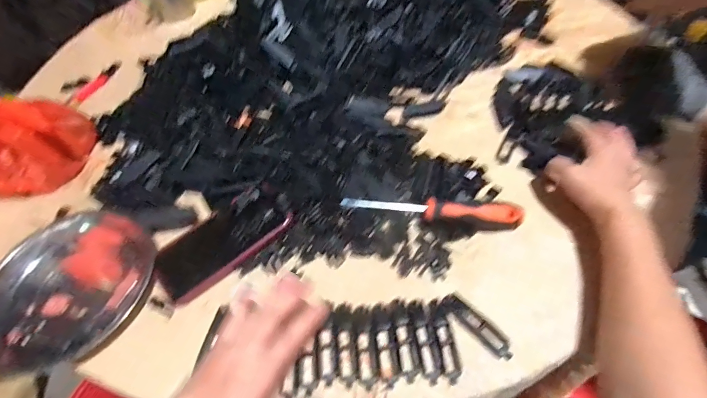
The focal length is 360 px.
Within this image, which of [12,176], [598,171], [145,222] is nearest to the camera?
[598,171]

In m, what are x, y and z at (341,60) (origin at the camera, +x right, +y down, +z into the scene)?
(-0.019, -0.216, 0.564)

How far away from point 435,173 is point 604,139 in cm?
19.3

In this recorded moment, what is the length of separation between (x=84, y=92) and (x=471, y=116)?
690 millimetres

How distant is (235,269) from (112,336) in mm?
133

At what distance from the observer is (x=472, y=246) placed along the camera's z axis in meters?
0.42

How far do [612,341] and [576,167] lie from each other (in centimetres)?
18.2

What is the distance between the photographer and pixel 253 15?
2.095 feet

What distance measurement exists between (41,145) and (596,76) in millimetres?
825

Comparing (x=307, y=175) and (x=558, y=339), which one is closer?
(x=558, y=339)

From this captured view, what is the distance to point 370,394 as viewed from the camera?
335mm

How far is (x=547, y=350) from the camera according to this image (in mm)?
346

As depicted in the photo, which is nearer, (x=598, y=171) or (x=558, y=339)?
(x=558, y=339)

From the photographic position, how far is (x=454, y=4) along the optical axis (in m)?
0.62

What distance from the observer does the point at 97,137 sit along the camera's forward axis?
22.25 inches

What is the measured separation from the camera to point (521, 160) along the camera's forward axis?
489mm

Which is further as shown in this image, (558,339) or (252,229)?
(252,229)

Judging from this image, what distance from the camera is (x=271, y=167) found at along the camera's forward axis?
472 mm

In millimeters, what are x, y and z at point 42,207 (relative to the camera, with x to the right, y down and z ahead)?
(-431, 12, 502)

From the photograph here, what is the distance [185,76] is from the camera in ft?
2.05

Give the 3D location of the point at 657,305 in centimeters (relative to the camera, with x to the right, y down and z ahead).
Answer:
(24.5, 8.6, 29.2)

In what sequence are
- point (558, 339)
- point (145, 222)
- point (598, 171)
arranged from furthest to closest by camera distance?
point (145, 222) → point (598, 171) → point (558, 339)

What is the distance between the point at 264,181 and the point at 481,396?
0.33 metres
